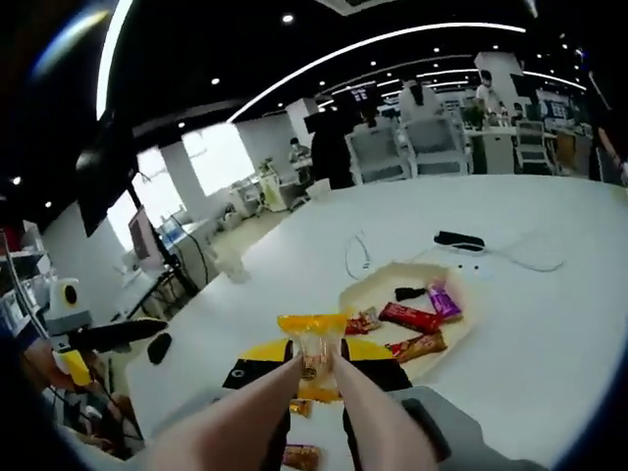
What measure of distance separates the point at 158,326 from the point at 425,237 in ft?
1.712

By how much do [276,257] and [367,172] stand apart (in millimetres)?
1436

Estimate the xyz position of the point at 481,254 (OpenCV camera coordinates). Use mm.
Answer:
(320, 22, 311)

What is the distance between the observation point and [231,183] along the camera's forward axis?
473.2 cm

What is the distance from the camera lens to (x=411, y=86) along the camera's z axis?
4.401 feet

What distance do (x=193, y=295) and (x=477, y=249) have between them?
99.7 centimetres

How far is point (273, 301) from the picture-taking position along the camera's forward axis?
432mm

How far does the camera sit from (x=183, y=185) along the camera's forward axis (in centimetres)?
379.5

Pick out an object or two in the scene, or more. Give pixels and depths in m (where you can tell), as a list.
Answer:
- tray (379,279): 0.351 m
- white cable (535,266)
- red bar (410,315): 0.259 m
- yellow-wrapped snack (312,339): 0.117 m

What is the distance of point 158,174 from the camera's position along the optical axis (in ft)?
10.829

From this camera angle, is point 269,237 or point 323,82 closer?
point 269,237

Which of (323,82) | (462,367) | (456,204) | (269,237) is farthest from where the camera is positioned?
(323,82)

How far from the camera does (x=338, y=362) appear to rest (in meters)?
0.084

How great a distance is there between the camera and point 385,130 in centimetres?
152.1

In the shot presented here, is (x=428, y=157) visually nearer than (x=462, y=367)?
No

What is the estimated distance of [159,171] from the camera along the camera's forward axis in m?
3.317

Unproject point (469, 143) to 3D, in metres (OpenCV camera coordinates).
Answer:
(1.912, -1.251, 1.857)

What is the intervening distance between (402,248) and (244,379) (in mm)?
428
